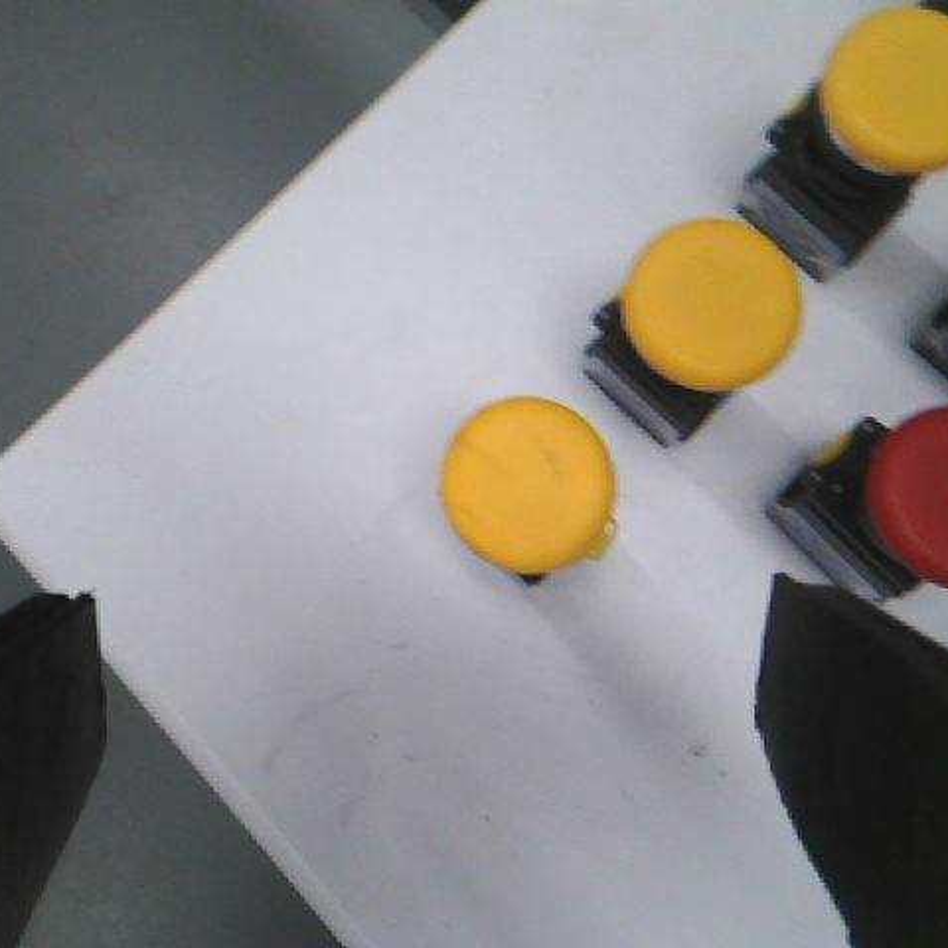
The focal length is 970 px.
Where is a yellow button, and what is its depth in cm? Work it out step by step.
Position in the image: (711, 297)
Edges: (651, 244), (773, 366)
Size in the image = √((773 - 651)² + (366 - 244)²) = 173 px
True size ≈ 3.7 cm
Distance = focal length × true size / size in the image = 970 × 3.7 / 173 = 20.7 cm
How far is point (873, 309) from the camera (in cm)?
28.5
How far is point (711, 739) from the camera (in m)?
0.267
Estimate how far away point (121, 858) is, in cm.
97.2
